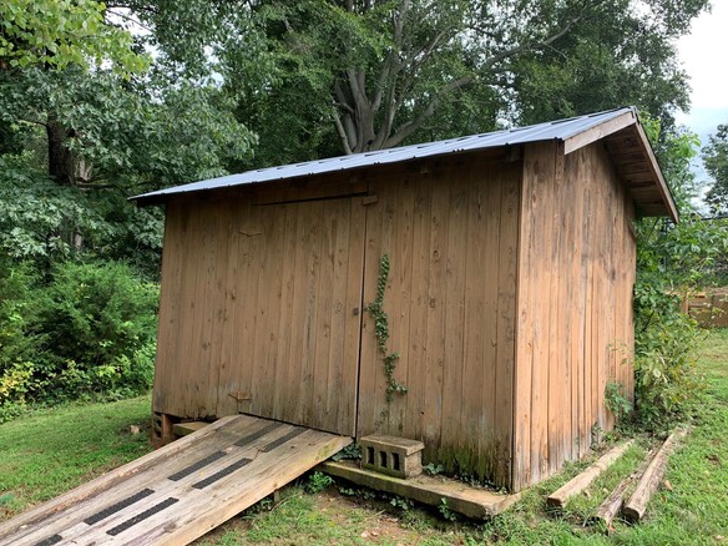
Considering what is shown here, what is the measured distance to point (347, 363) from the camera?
13.8 feet

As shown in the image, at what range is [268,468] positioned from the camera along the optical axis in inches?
146

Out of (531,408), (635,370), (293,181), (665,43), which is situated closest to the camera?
(531,408)

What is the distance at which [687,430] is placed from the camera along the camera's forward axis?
5.00 metres

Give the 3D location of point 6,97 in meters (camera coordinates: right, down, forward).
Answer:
(-5.35, -2.62, 8.40)

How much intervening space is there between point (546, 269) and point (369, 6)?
15139 mm

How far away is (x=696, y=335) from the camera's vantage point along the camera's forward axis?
18.6 ft

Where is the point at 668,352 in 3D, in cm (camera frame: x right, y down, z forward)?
(313, 81, 564)

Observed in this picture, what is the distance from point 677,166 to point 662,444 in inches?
126

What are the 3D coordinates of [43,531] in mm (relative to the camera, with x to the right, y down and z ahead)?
(-1750, 1412, 3019)

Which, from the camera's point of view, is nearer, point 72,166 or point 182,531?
point 182,531

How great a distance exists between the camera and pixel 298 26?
50.7 feet

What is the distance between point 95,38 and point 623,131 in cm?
622

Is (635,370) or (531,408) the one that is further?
(635,370)

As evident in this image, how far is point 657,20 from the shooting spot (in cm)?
1738

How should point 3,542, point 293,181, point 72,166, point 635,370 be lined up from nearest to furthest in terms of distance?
point 3,542 → point 293,181 → point 635,370 → point 72,166

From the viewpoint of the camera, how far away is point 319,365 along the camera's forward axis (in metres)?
4.36

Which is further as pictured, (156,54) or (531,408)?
(156,54)

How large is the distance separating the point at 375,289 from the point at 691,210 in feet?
13.4

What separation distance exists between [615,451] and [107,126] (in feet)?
27.2

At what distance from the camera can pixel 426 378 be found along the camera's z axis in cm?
381

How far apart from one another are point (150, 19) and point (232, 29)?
155cm

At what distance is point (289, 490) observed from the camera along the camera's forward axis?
12.8 feet
